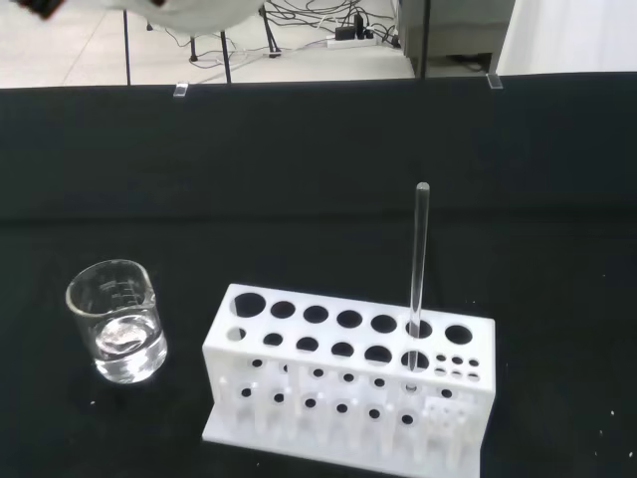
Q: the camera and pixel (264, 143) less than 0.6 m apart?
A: no
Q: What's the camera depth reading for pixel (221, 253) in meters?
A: 0.693 m
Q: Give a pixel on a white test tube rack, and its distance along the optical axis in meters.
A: (349, 383), 0.549 m
